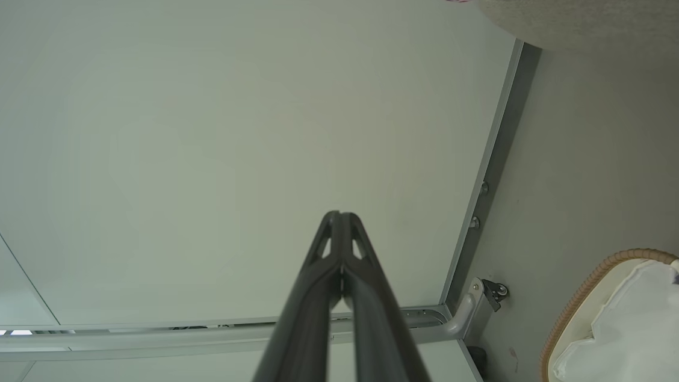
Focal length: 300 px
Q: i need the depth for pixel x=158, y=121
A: 0.573 meters
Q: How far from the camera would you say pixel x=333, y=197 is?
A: 0.702 meters
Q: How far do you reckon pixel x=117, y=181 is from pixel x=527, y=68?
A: 0.918 meters
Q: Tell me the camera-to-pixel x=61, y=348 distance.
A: 0.704 meters
